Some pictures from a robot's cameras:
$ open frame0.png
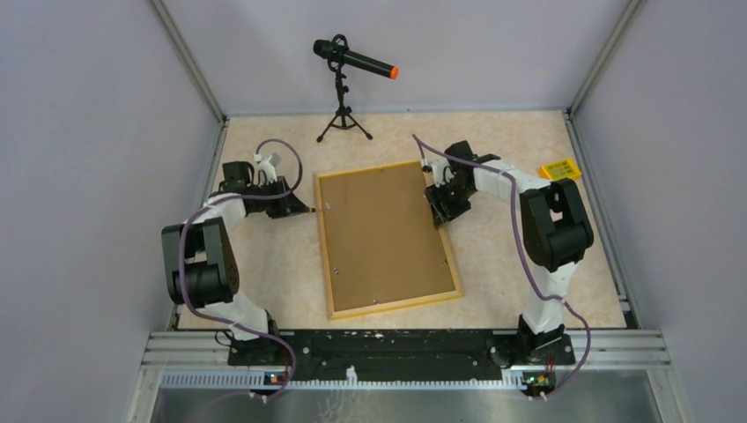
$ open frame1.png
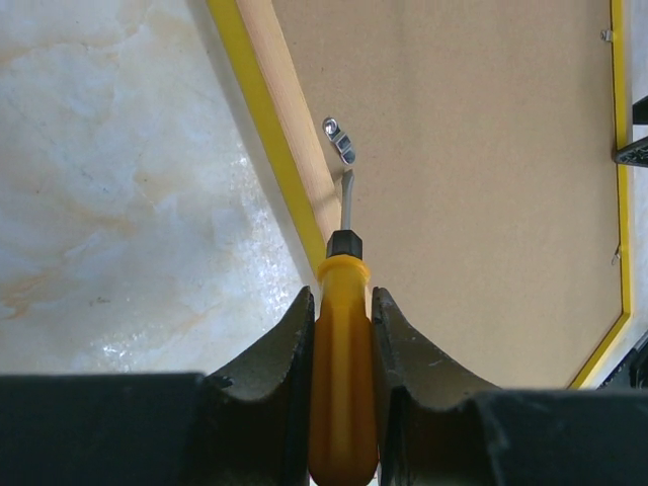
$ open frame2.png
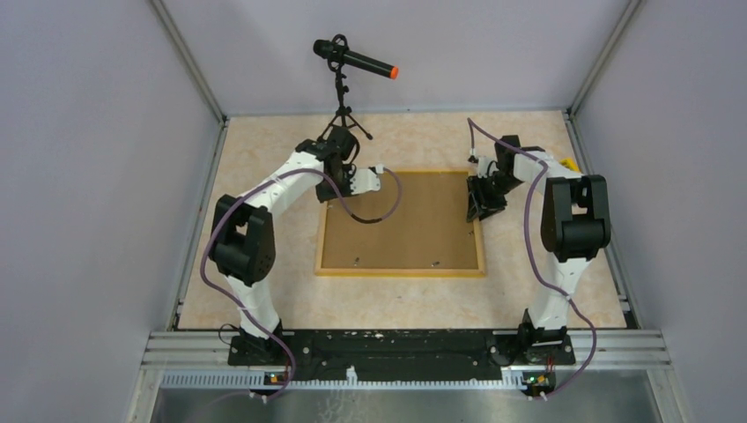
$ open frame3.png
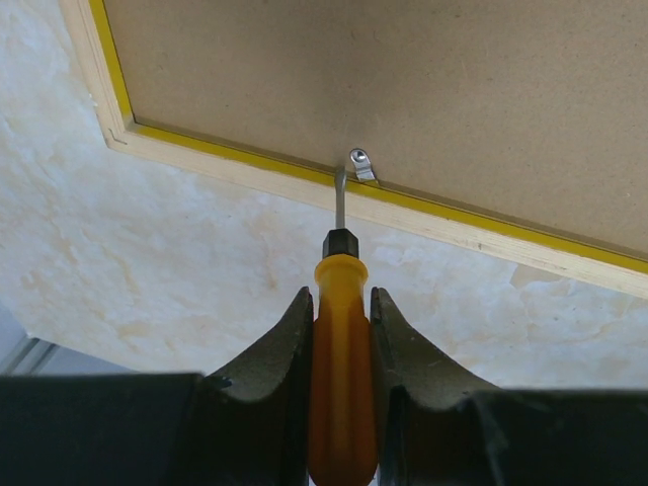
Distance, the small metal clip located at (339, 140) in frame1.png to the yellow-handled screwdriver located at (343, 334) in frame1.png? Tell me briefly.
~0.110m
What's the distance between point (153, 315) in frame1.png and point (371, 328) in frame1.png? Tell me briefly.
That's roughly 0.096m.
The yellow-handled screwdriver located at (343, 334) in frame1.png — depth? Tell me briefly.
0.120m or so.
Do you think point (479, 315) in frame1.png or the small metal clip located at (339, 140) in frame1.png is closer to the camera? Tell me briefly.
The small metal clip located at (339, 140) in frame1.png, by the look of it.
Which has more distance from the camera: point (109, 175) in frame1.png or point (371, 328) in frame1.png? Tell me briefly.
That's point (109, 175) in frame1.png.
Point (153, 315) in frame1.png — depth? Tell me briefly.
Close to 0.174m.
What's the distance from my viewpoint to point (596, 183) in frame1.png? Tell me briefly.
I'd estimate 0.374m.
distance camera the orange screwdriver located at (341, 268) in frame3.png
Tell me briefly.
0.125m, roughly.
